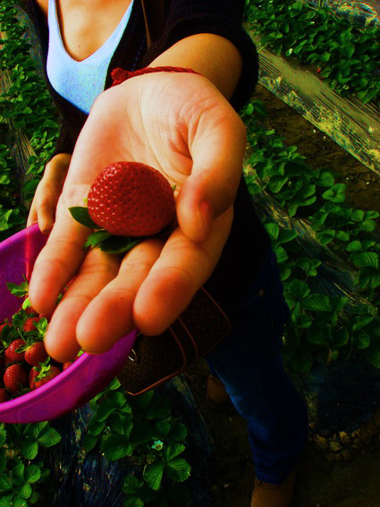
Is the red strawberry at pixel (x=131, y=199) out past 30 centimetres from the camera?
Yep
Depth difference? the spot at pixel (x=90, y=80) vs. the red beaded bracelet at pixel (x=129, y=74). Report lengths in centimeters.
6.5 centimetres
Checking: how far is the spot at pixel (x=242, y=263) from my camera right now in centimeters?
43.9 centimetres
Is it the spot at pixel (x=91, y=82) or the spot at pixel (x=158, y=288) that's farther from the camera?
The spot at pixel (x=91, y=82)
